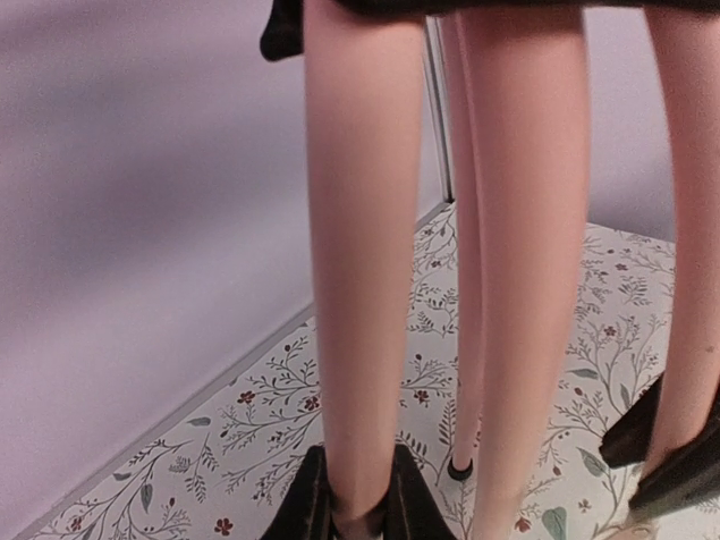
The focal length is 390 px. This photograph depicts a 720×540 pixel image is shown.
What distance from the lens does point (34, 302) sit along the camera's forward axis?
0.265 m

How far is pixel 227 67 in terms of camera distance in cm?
35.9

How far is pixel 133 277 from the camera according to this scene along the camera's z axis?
0.339m

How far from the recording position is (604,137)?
484 millimetres

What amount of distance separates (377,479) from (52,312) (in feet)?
1.178

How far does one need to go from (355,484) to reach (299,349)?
0.374m

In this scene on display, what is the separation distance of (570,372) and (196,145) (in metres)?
0.433

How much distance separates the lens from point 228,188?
0.400 meters

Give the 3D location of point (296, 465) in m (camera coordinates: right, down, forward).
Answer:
(-0.055, 0.170, 0.305)

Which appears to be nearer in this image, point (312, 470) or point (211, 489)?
point (312, 470)

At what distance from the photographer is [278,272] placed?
0.477m

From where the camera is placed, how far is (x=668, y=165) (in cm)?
42.9

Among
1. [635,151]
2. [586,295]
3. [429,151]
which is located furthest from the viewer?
[429,151]

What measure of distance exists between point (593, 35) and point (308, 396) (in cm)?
60.2

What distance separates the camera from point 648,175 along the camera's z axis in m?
0.460

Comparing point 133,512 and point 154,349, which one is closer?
point 133,512

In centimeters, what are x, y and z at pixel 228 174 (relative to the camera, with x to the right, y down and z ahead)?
(-14.3, -10.4, 39.5)

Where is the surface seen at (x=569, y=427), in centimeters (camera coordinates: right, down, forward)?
(17.7, 13.3, 27.6)

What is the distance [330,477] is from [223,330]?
395 mm

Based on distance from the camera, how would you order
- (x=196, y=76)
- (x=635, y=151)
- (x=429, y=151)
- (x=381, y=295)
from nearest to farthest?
(x=381, y=295)
(x=196, y=76)
(x=635, y=151)
(x=429, y=151)

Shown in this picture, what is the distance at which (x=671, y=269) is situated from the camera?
39.5 cm

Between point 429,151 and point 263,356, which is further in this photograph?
point 429,151
